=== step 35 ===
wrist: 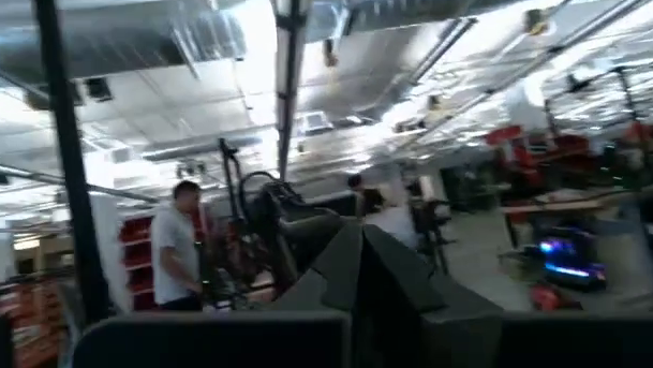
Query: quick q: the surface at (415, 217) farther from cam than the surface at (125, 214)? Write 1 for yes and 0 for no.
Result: 0
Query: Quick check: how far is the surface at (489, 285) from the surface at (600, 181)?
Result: 1.52 metres.
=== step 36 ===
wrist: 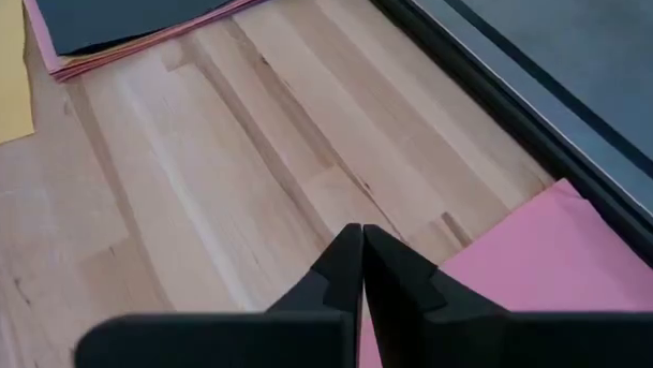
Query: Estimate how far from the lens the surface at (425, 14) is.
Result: 0.36 metres.
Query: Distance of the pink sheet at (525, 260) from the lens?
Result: 0.26 metres.
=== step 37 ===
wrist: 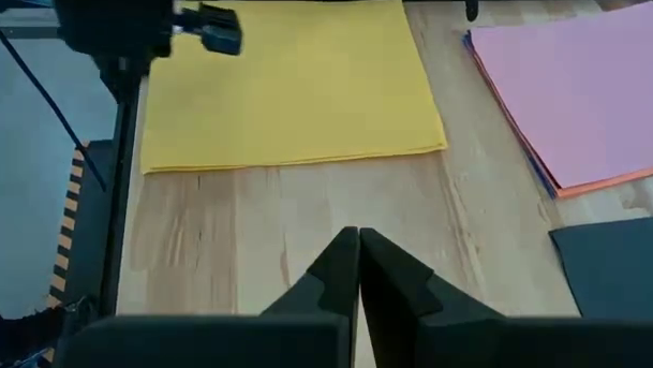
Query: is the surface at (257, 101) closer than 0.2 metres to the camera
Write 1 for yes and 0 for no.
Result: 0
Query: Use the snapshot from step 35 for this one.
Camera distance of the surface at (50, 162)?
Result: 4.17 metres.
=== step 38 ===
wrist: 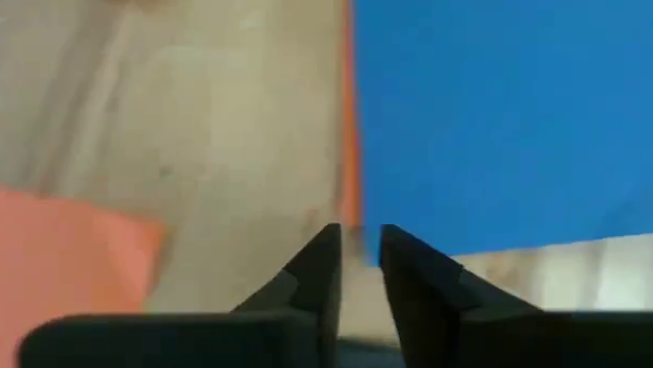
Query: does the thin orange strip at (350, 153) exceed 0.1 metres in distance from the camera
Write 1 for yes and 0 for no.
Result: 1
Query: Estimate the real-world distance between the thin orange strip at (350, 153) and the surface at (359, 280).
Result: 0.06 metres.
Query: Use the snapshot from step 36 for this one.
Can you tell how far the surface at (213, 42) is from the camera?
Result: 0.36 metres.
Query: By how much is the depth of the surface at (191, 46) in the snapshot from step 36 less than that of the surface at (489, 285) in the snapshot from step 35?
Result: 3.42 metres.
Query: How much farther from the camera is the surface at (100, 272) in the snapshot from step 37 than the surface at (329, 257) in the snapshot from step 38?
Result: 0.21 metres.
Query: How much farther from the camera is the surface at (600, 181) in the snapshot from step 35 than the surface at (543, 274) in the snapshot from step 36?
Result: 3.17 metres.
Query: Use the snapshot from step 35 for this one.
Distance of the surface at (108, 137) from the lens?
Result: 4.21 metres.
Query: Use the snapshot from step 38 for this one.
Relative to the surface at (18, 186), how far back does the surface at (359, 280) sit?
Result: 0.04 metres.
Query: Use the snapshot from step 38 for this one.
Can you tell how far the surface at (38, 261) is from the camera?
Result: 0.11 metres.
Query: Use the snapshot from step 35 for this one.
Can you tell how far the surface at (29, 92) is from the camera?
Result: 3.03 metres.
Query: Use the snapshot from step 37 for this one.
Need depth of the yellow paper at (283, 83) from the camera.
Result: 0.39 metres.
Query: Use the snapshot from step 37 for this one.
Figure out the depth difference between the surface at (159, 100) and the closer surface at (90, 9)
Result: 0.14 metres.
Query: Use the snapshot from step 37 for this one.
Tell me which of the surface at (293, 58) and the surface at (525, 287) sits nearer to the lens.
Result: The surface at (525, 287).
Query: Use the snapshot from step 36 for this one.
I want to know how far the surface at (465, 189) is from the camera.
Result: 0.29 metres.
